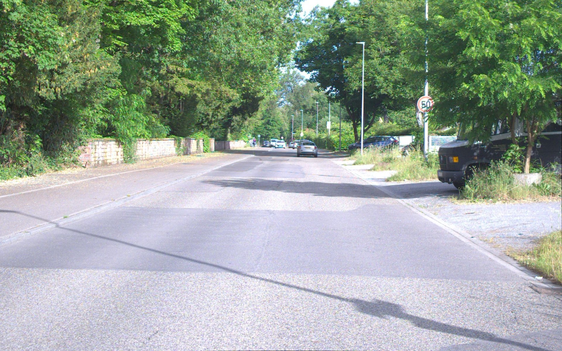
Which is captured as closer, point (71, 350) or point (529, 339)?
point (71, 350)

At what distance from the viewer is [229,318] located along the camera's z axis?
8150 mm

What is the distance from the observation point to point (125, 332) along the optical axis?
301 inches

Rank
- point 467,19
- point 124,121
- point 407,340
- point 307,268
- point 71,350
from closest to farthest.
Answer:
point 71,350 < point 407,340 < point 307,268 < point 467,19 < point 124,121

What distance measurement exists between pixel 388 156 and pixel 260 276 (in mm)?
37197

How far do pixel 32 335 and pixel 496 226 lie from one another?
10.8 meters

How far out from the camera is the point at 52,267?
1092 cm

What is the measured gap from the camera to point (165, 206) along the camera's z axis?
19.9m

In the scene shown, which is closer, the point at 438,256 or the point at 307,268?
the point at 307,268

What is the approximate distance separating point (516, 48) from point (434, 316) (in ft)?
45.4

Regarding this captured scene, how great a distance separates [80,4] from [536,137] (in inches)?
577

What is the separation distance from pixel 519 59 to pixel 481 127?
315 cm

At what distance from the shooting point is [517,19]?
21876 millimetres

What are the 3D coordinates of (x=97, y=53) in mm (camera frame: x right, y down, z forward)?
(-5313, -3446, 29265)

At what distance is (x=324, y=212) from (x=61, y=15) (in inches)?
404

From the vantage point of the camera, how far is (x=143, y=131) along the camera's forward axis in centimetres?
5157

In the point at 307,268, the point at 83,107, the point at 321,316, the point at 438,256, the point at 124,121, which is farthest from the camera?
the point at 124,121

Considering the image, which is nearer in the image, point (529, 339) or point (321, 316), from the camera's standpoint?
point (529, 339)

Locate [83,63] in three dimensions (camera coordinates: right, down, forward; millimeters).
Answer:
(-5753, -3190, 29527)

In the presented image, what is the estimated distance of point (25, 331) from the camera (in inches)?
296

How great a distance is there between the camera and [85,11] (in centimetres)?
3038

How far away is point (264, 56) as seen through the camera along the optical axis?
6037cm

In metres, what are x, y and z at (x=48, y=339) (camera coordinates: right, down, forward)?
(-1.68, 1.21, 7.31)
